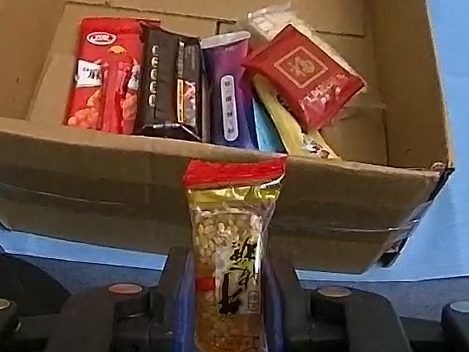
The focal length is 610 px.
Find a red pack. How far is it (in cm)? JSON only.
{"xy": [102, 87], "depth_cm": 44.4}
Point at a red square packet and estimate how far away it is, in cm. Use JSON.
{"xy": [306, 71], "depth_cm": 42.2}
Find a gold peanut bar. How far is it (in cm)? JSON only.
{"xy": [231, 265], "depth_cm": 14.4}
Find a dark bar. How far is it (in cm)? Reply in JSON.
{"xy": [175, 81], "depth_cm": 44.2}
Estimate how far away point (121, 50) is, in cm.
46.7
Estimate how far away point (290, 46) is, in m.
0.44
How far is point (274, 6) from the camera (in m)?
0.50
